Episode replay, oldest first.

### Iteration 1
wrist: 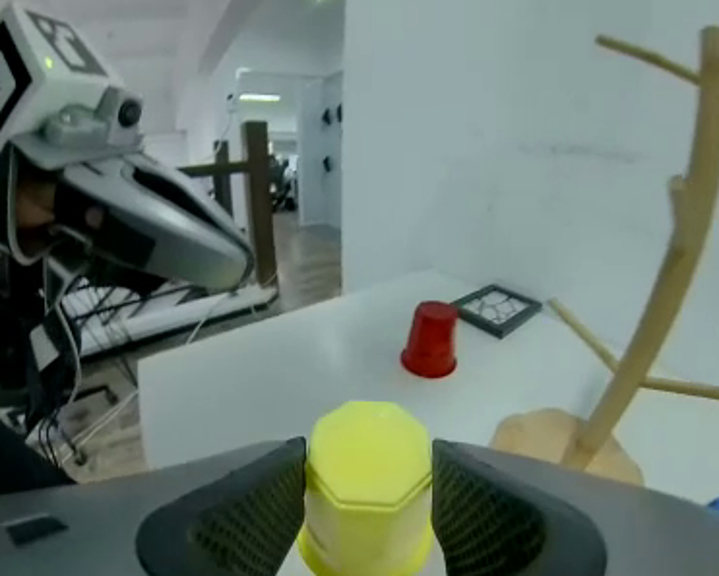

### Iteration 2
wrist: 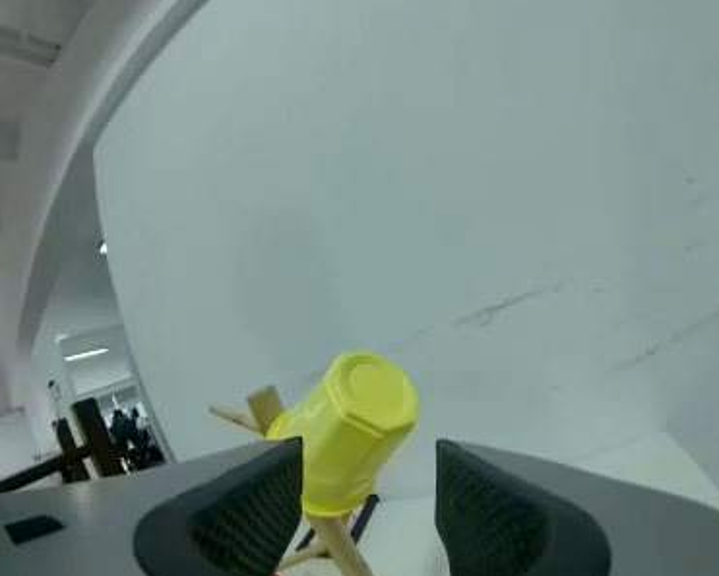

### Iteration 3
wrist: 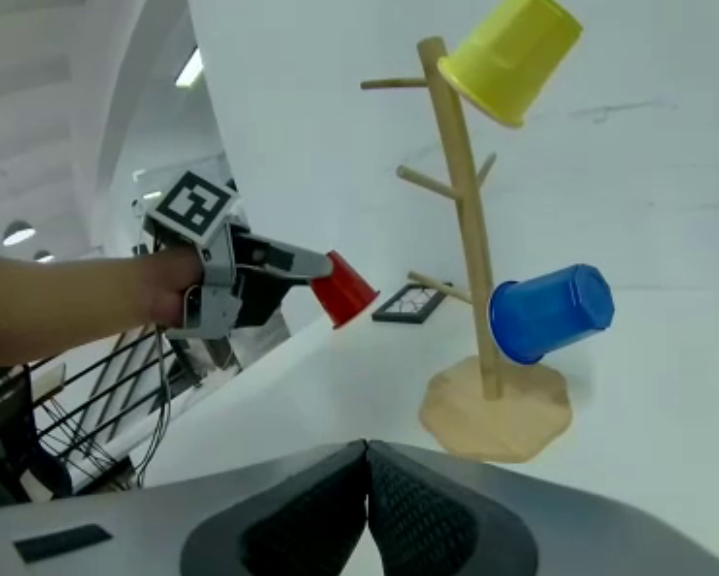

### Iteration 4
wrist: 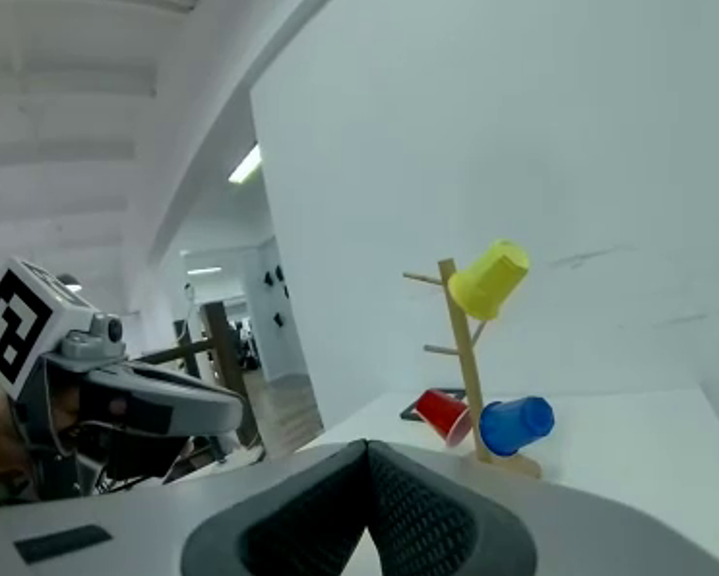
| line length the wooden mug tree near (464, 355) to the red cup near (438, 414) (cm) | 10.4 |
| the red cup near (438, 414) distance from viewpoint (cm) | 39.4 |
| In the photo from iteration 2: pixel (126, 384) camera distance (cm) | 370.8 |
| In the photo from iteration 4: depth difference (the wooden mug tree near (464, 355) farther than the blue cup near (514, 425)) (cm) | 6.7 |
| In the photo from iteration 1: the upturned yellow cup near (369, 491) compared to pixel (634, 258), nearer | upturned yellow cup near (369, 491) |
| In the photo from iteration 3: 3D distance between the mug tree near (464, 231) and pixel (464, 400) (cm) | 18.1 |
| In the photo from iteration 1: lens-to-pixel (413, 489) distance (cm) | 9.6 |
